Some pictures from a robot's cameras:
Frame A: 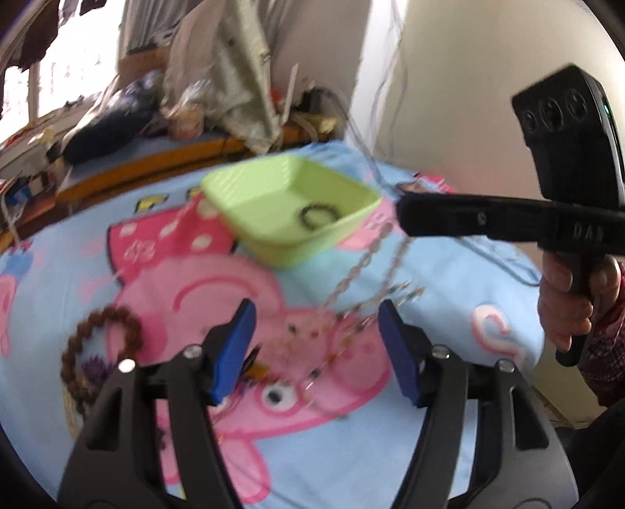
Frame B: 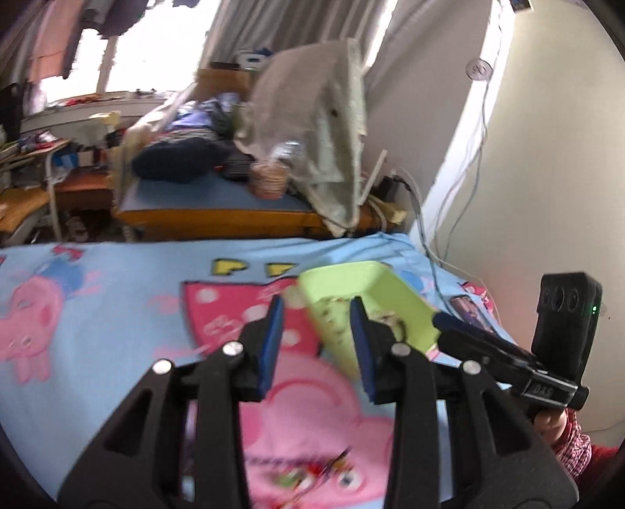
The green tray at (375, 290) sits 38.6 cm from the camera.
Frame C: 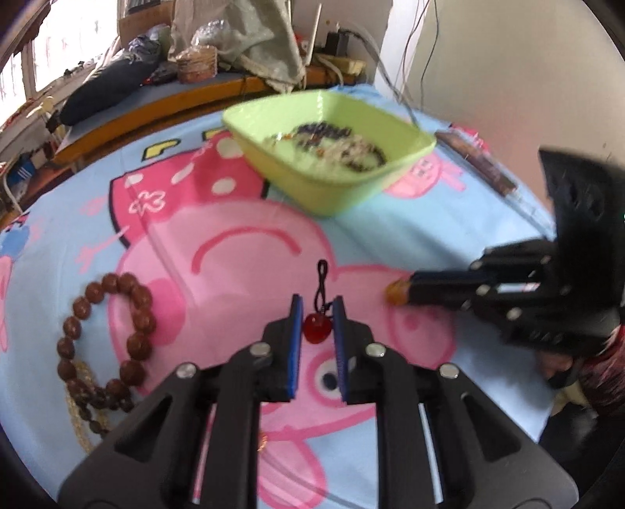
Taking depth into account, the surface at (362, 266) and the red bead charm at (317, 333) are 7.0 cm apart.
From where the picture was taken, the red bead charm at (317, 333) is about 11.2 cm away.
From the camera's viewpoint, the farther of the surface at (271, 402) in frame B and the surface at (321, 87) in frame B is the surface at (321, 87) in frame B.
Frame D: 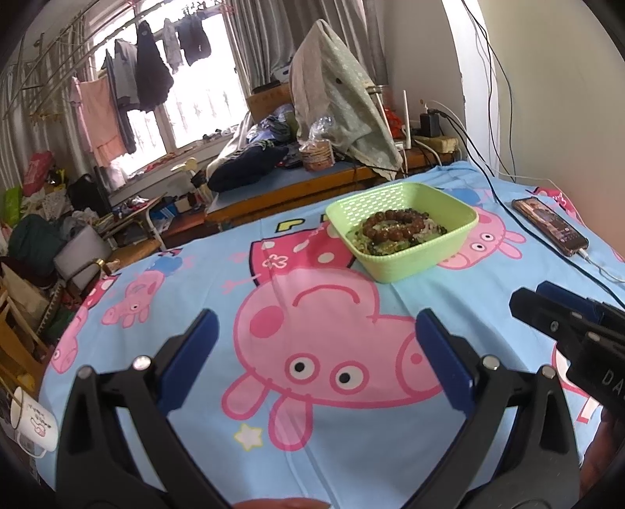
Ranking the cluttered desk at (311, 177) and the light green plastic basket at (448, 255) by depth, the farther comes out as the cluttered desk.
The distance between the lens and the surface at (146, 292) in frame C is 12.2 cm.
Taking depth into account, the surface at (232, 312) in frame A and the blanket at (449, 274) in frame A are 24.9 cm apart.
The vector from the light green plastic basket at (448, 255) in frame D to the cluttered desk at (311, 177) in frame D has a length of 37.7 cm.
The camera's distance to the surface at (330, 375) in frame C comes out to 12.0 cm.
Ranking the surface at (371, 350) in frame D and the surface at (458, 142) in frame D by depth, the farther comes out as the surface at (458, 142) in frame D.
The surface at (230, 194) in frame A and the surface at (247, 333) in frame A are 23.5 cm apart.
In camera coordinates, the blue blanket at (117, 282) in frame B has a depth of 24.0 cm.
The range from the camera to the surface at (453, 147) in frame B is 50.9 cm.
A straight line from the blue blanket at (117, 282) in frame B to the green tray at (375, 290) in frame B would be 39.4 cm long.
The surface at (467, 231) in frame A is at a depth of 9.2 cm.
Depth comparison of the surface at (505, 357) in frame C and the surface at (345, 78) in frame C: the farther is the surface at (345, 78) in frame C.
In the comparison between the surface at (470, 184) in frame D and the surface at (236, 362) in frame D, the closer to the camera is the surface at (236, 362) in frame D.
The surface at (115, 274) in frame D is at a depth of 46.6 cm.
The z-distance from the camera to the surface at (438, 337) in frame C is 14.0 cm.
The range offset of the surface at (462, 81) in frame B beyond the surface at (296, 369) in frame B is 18.8 cm.
